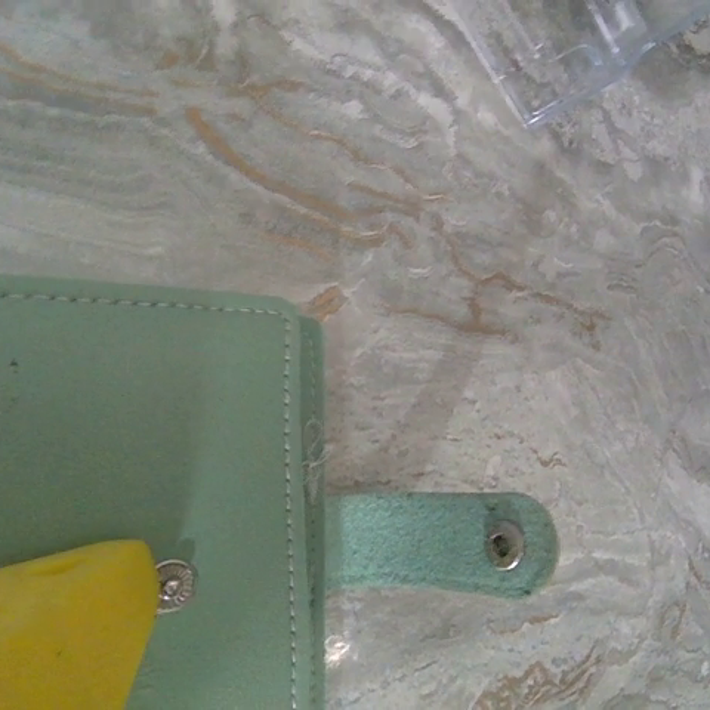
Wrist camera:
Depth of the pale green card holder at (144,413) from the viewer (m)? Tell me briefly.
0.097 meters from the camera.

Lateral offset direction of the pale green card holder at (144,413) relative to the TCP: left or right? Tell me briefly.
The pale green card holder at (144,413)? left.

Self-check: in my camera frame, up or down to aim at the pale green card holder at (144,413)? Answer in a sentence.
Nudge it up.

